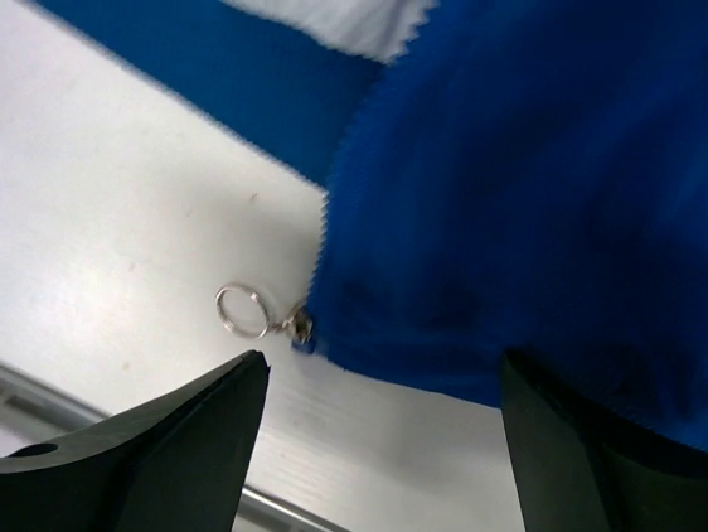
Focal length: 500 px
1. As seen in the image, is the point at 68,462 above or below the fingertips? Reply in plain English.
The point at 68,462 appears below the fingertips in the image.
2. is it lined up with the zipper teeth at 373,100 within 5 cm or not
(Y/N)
N.
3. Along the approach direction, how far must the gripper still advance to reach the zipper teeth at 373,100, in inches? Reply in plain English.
In the gripper's forward direction, the gap from the tips to the zipper teeth at 373,100 measures 1 in.
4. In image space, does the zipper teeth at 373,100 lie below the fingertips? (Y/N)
N.
